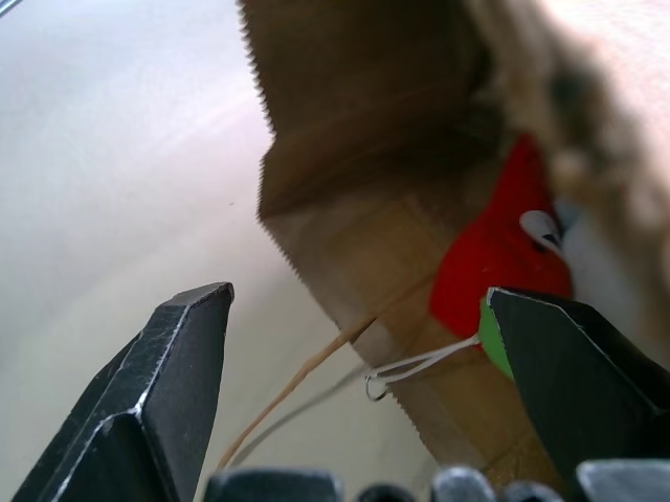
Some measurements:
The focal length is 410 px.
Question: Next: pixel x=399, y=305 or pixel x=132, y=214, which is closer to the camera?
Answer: Pixel x=399, y=305.

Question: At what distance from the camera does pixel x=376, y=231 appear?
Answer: About 22.4 cm.

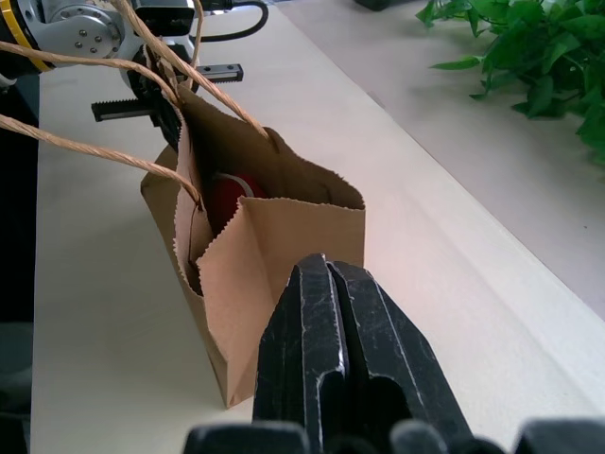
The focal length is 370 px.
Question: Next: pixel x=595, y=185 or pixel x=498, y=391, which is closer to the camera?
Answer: Pixel x=498, y=391.

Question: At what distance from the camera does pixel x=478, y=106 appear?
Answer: About 44.7 cm.

